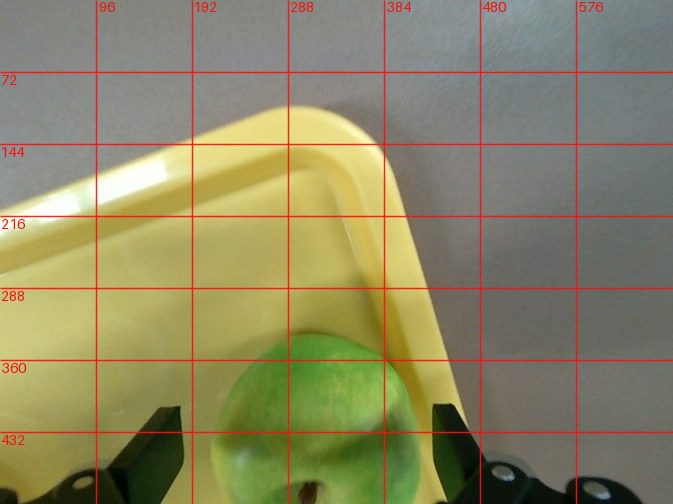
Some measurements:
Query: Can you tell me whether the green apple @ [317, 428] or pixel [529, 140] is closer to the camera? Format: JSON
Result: {"answer": "green apple @ [317, 428]"}
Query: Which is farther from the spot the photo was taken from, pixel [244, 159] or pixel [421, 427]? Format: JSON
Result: {"answer": "pixel [421, 427]"}
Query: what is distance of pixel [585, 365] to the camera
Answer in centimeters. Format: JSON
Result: {"answer_cm": 20.3}
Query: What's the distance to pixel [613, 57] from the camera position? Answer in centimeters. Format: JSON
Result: {"answer_cm": 16.6}
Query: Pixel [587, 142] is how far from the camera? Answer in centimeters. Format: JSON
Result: {"answer_cm": 17.5}
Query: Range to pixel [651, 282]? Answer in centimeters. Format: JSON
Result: {"answer_cm": 19.1}
